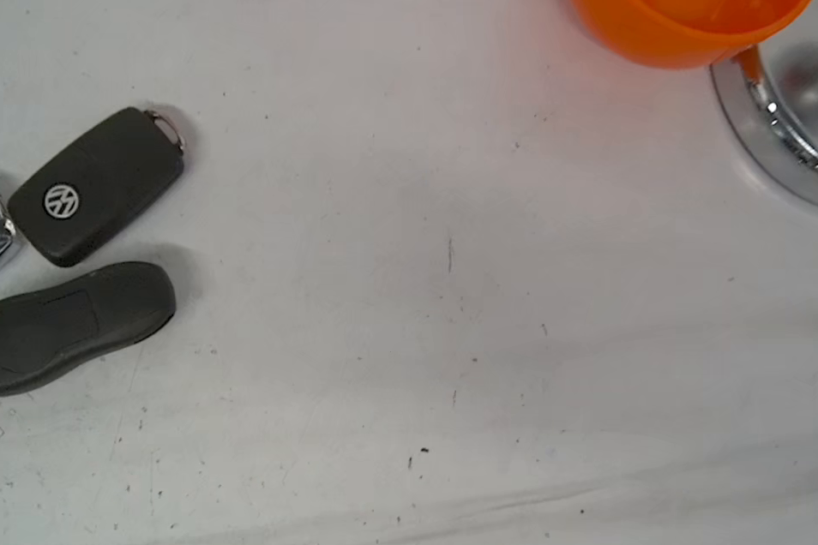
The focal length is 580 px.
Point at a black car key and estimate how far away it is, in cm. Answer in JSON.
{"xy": [25, 340], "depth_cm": 23.4}
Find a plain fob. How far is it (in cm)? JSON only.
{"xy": [99, 182], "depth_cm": 24.9}
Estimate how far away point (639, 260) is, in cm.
25.3
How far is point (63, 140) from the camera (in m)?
0.27
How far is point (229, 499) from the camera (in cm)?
24.1
